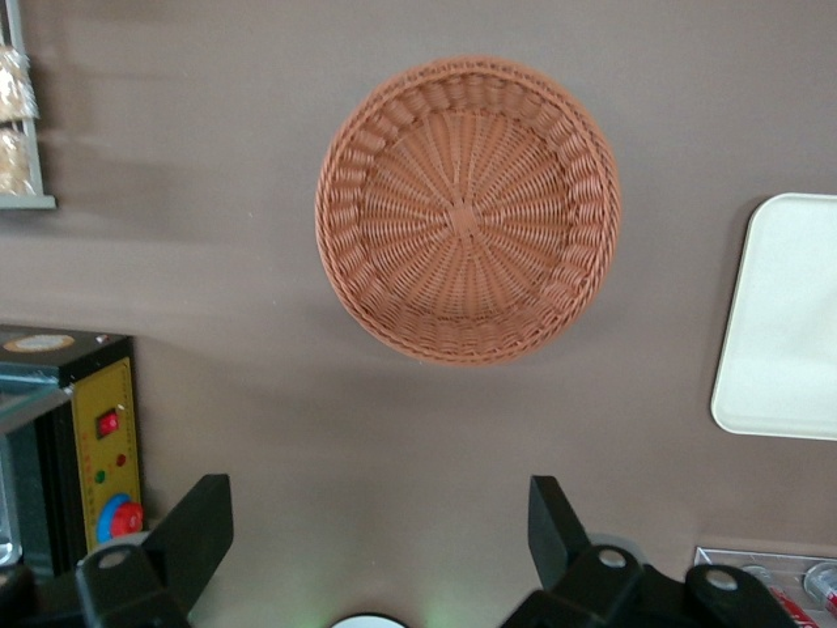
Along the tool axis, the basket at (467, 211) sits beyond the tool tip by 39 cm.
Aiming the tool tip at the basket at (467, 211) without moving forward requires 6 cm to the right and 10 cm up.
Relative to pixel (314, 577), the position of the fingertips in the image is higher.
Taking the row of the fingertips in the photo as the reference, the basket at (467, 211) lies above it.
